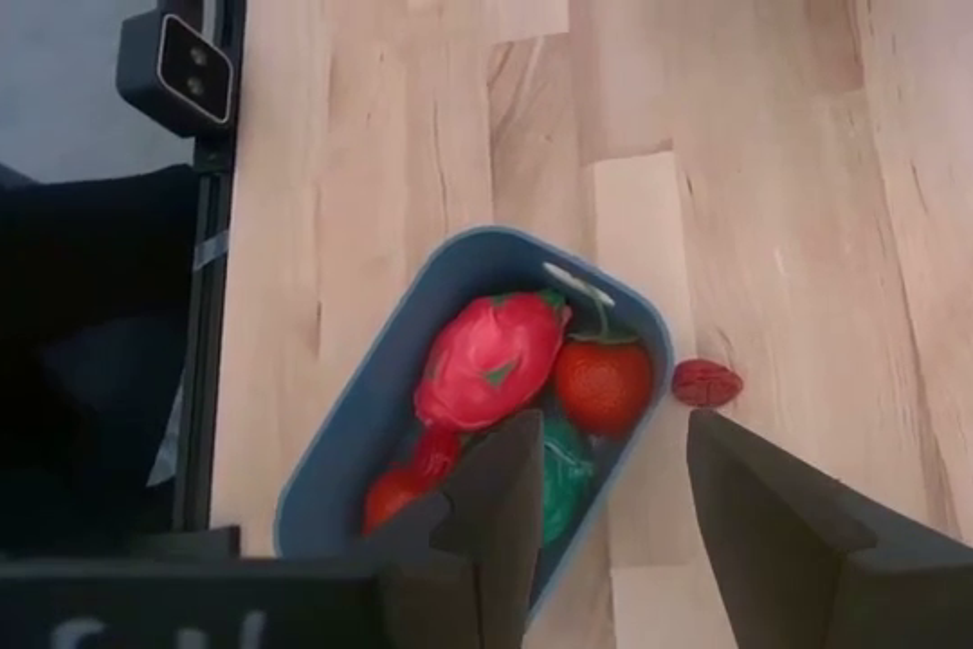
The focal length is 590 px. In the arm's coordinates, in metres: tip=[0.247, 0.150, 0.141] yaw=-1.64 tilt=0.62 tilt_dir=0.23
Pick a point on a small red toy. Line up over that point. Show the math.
Small red toy: pixel (707, 384)
Going straight down, the gripper lands at: (667, 448)
Offset right in the picture ~ 0.018 m
Offset up in the picture ~ 0.027 m
Picture right, in the arm's axes = (cos(yaw), sin(yaw)) = (cos(-1.64), sin(-1.64)) = (-0.069, -0.998)
Picture up, in the arm's axes = (-sin(yaw), cos(yaw)) = (0.998, -0.069)
Move = offset right * picture right + offset up * picture up = 0.018 * (-0.069, -0.998) + 0.027 * (0.998, -0.069) = (0.026, -0.020) m
New position = tip + move = (0.247, 0.150) + (0.026, -0.020) = (0.273, 0.130) m
Length of the move = sqrt(0.026**2 + (-0.020)**2) = 0.033 m
Lined up to begin with (within 0.02 m)? 0.033 >= 0.02, so no
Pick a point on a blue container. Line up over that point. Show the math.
Blue container: pixel (491, 262)
Going straight down, the gripper lands at: (667, 448)
Offset right in the picture ~ -0.068 m
Offset up in the picture ~ 0.076 m
Picture right, in the arm's axes = (cos(yaw), sin(yaw)) = (cos(-1.64), sin(-1.64)) = (-0.069, -0.998)
Picture up, in the arm's axes = (-sin(yaw), cos(yaw)) = (0.998, -0.069)
Move = offset right * picture right + offset up * picture up = -0.068 * (-0.069, -0.998) + 0.076 * (0.998, -0.069) = (0.081, 0.063) m
New position = tip + move = (0.247, 0.150) + (0.081, 0.063) = (0.328, 0.213) m
Length of the move = sqrt(0.081**2 + 0.063**2) = 0.103 m
Lined up to begin with (within 0.02 m)? 0.103 >= 0.02, so no
